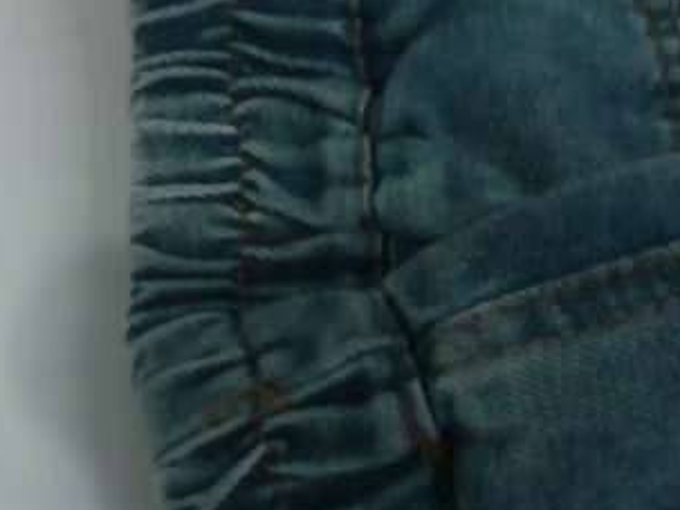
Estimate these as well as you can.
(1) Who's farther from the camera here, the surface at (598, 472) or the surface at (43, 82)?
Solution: surface at (43, 82)
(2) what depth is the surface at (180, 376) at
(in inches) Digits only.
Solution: 8.8
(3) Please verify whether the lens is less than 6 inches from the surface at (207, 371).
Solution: no
